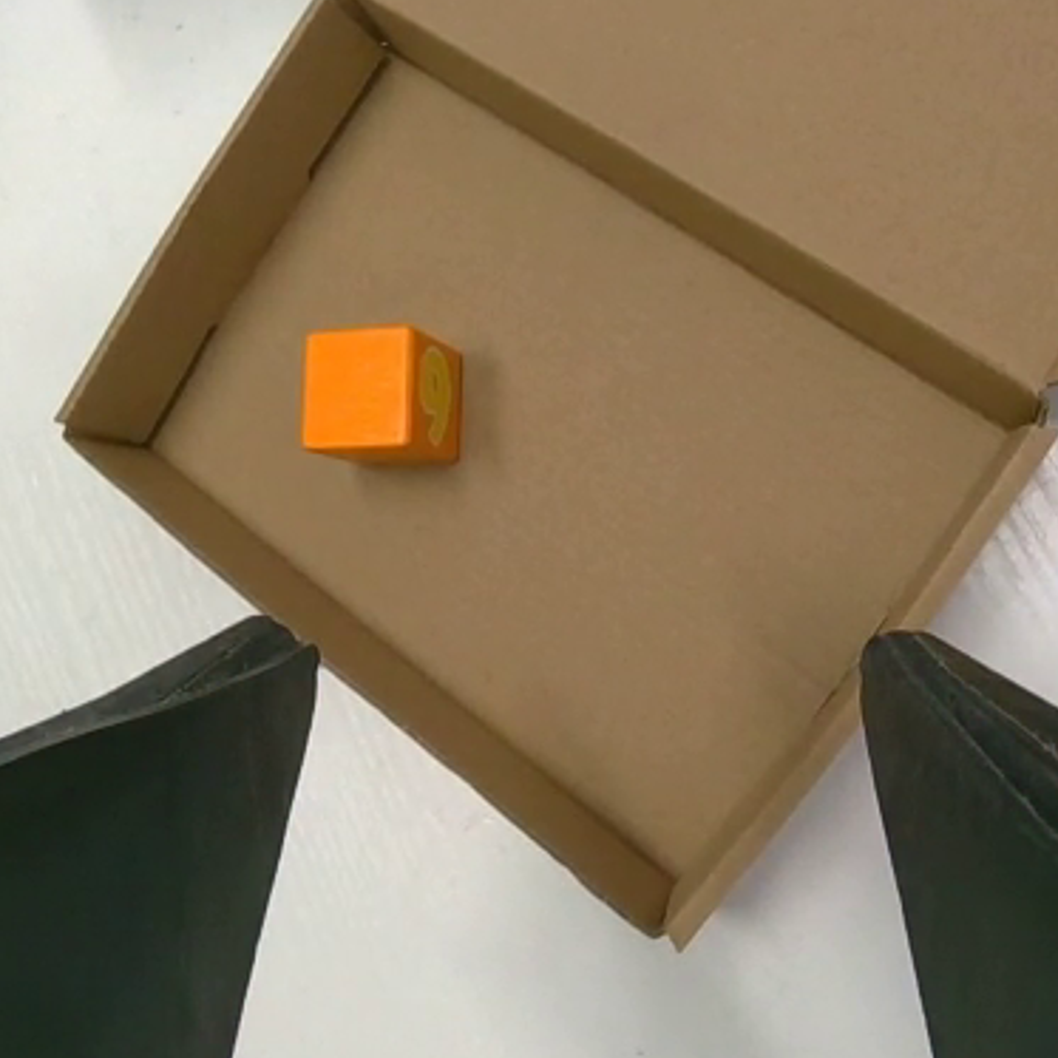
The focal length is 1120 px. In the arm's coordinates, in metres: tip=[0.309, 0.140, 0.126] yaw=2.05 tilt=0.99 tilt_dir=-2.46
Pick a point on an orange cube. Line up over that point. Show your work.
Orange cube: pixel (381, 392)
Spot straight below the gripper: (731, 637)
Gap right in the picture ≈ -0.077 m
Gap up in the picture ≈ 0.056 m
Picture right, in the arm's axes = (cos(yaw), sin(yaw)) = (cos(2.05), sin(2.05)) = (-0.461, 0.887)
Picture up, in the arm's axes = (-sin(yaw), cos(yaw)) = (-0.887, -0.461)
Move = gap right × picture right + gap up × picture up = -0.077 × (-0.461, 0.887) + 0.056 × (-0.887, -0.461) = (-0.014, -0.094) m
Goal = tip + move = (0.309, 0.140) + (-0.014, -0.094) = (0.295, 0.046) m
Length of the move = √((-0.014)² + (-0.094)²) = 0.095 m
Lined up already (within 0.02 m)? 0.095 ≥ 0.02, so no
